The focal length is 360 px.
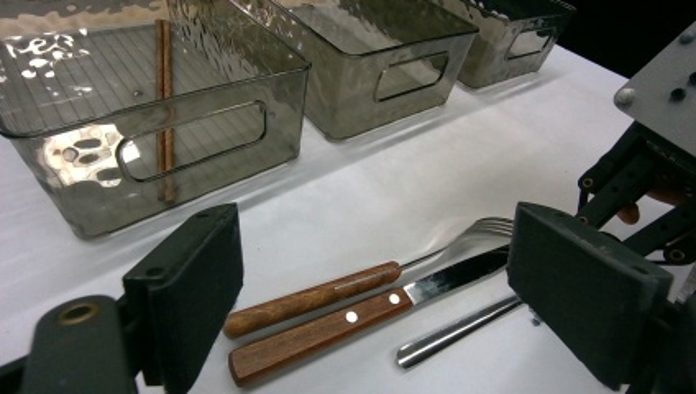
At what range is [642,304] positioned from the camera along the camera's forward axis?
0.062m

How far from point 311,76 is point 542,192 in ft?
0.695

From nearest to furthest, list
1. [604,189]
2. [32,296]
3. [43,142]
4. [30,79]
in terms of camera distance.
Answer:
[43,142] → [32,296] → [604,189] → [30,79]

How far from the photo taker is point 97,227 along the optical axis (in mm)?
194

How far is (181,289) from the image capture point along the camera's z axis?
65 mm

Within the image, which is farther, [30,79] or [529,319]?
[30,79]

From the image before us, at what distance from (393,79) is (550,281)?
261 mm

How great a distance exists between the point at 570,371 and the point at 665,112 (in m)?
0.142

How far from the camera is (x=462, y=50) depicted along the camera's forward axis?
1.025 feet

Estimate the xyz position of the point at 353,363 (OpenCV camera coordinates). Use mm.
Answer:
(3, 83, 178)

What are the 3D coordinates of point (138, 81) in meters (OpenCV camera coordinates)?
(-0.179, -0.100, 0.304)

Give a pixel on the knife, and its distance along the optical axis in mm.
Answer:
[345, 325], 182 mm

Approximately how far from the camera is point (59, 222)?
204 millimetres

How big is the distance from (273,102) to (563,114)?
0.338m

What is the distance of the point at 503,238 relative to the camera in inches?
9.90

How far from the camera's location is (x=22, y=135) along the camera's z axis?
0.477 feet

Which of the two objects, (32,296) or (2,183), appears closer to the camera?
(32,296)

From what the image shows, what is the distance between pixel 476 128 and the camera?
1.129ft
